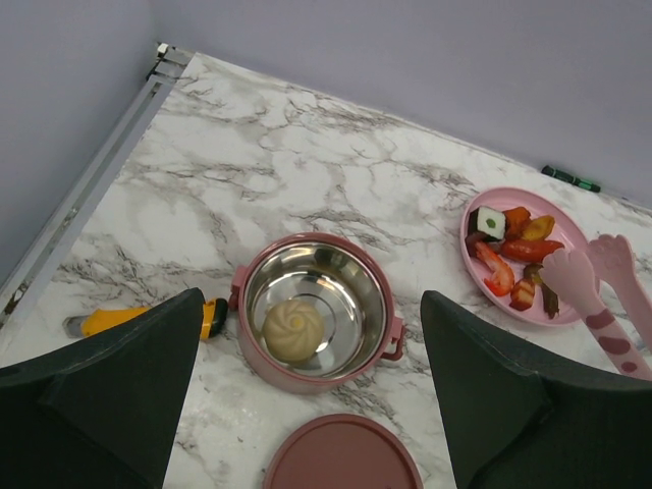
### Which side should I shove the yellow utility knife at <79, 326> from, right or left, so it slides out of the frame across the more distant side edge?
left

### Suppose a grasp at the current spot misses the yellow utility knife at <79, 326>. Seen from the camera, which side of the empty grasp is the yellow utility knife at <79, 326> on, left or right?
left

